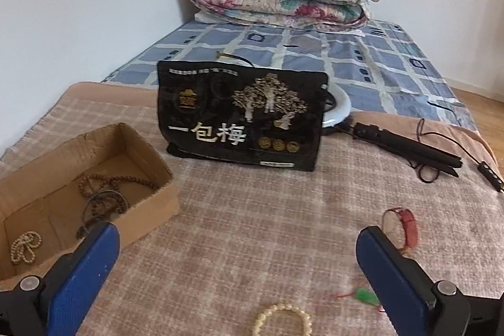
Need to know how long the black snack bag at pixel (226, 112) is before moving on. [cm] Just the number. 23
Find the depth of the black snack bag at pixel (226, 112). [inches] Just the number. 16
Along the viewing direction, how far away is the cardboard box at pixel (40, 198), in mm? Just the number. 359
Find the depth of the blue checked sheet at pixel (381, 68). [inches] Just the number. 30
